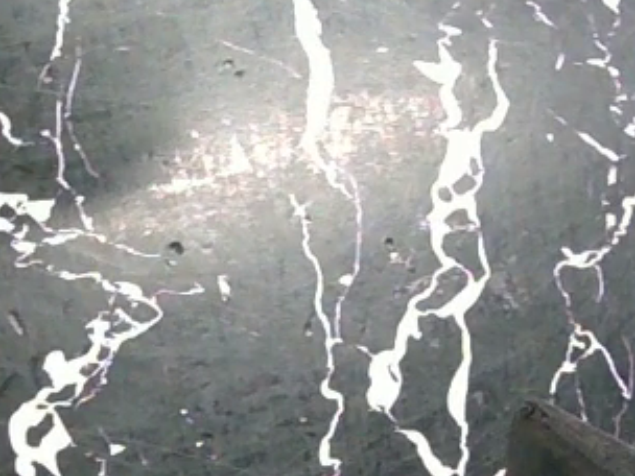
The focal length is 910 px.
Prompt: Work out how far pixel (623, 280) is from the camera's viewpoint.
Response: Estimated at 306 millimetres.

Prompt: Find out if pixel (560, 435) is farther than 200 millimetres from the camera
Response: no

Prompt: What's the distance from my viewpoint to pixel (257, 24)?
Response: Its depth is about 235 millimetres.

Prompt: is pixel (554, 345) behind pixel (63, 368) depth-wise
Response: yes

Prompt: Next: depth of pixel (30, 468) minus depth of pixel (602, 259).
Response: Close to -54 millimetres.

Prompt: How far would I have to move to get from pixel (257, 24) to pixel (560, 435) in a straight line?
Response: That's roughly 143 millimetres.

